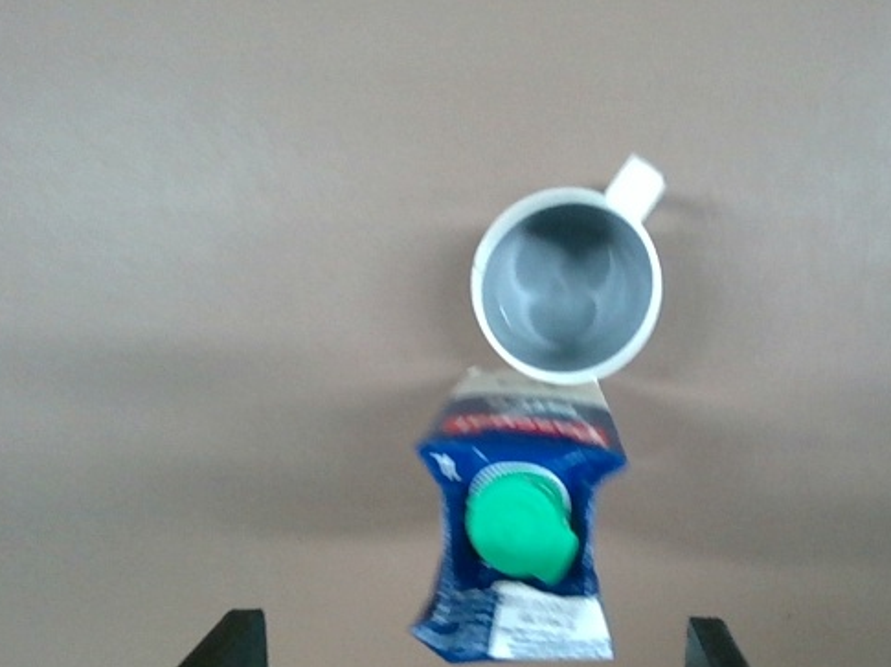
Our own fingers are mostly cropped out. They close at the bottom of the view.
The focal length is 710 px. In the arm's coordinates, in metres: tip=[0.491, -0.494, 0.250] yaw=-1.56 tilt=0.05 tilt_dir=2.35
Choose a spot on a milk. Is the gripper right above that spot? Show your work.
Milk: pixel (520, 541)
Going straight down, the gripper lands at: (498, 546)
Gap right in the image ≈ 0.007 m
Gap up in the image ≈ 0.002 m
Image right, in the arm's axes = (cos(yaw), sin(yaw)) = (cos(-1.56), sin(-1.56)) = (0.011, -1.000)
Image up, in the arm's axes = (-sin(yaw), cos(yaw)) = (1.000, 0.011)
Move = gap right × image right + gap up × image up = 0.007 × (0.011, -1.000) + 0.002 × (1.000, 0.011) = (0.002, -0.007) m
New position = tip + move = (0.491, -0.494) + (0.002, -0.007) = (0.493, -0.501) m
Length of the move = √(0.002² + (-0.007)²) = 0.007 m
Lined up (within 0.02 m)? 0.007 < 0.02, so yes
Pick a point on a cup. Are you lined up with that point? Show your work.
Cup: pixel (566, 285)
Going straight down, the gripper lands at: (498, 546)
Gap right in the image ≈ 0.028 m
Gap up in the image ≈ 0.089 m
Image right, in the arm's axes = (cos(yaw), sin(yaw)) = (cos(-1.56), sin(-1.56)) = (0.011, -1.000)
Image up, in the arm's axes = (-sin(yaw), cos(yaw)) = (1.000, 0.011)
Move = gap right × image right + gap up × image up = 0.028 × (0.011, -1.000) + 0.089 × (1.000, 0.011) = (0.089, -0.027) m
New position = tip + move = (0.491, -0.494) + (0.089, -0.027) = (0.580, -0.521) m
Length of the move = √(0.089² + (-0.027)²) = 0.093 m
Lined up (within 0.02 m)? 0.093 ≥ 0.02, so no
